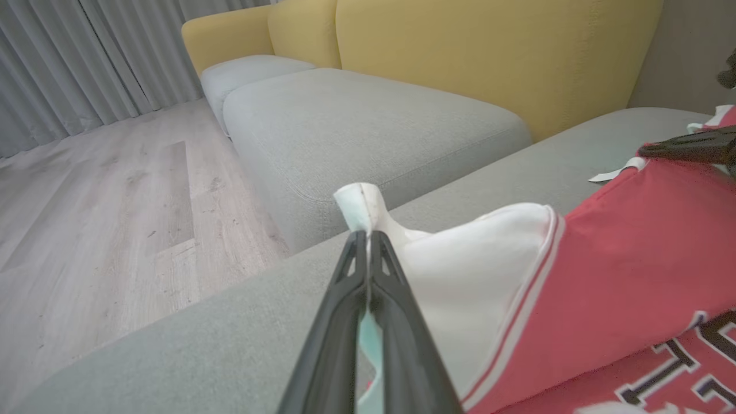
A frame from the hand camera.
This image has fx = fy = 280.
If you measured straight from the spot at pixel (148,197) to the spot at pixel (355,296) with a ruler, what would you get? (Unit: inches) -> approximately 60.6 in
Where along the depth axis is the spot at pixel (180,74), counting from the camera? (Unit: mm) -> approximately 2645 mm
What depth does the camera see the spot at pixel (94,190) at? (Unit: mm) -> approximately 1387 mm
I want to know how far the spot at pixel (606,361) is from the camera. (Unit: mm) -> approximately 160 mm
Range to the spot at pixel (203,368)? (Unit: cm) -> approximately 21.3 cm
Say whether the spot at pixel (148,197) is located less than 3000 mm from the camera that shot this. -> yes
